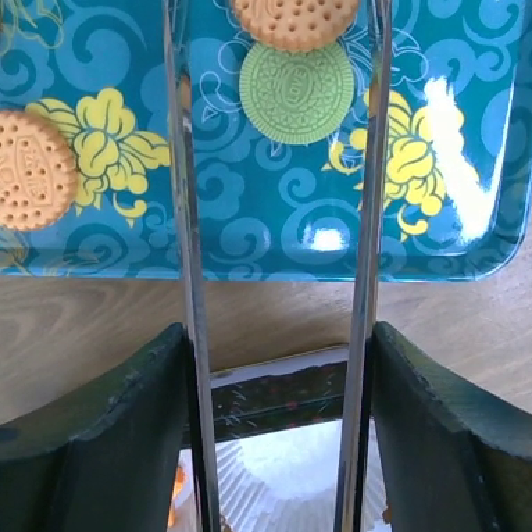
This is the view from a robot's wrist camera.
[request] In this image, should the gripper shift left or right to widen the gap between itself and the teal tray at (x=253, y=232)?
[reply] Right
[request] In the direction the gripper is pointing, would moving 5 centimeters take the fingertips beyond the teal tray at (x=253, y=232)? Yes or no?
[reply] No
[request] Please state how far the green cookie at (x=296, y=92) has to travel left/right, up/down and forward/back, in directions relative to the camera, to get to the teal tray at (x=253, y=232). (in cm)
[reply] 1.8 centimeters left; 5.2 centimeters down; 2.7 centimeters forward
